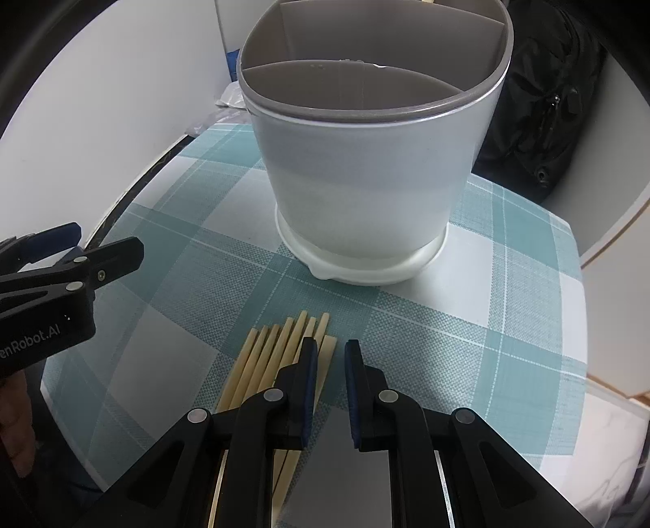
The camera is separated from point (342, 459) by 4.1 in.
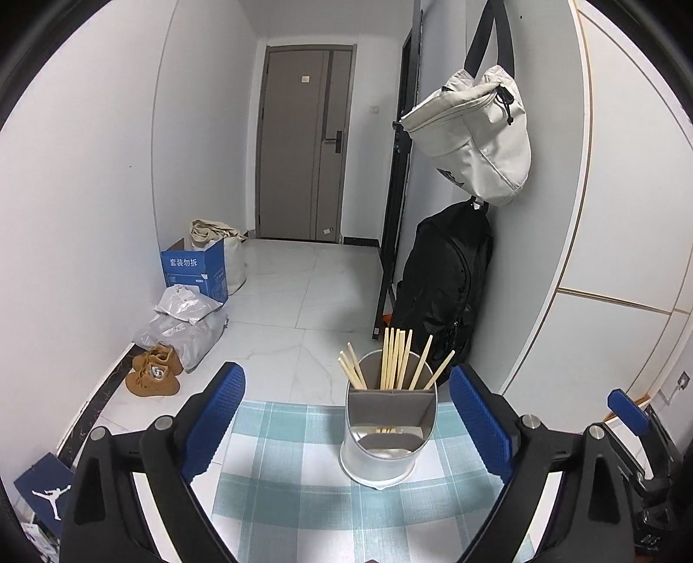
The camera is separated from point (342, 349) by 48.8 in.
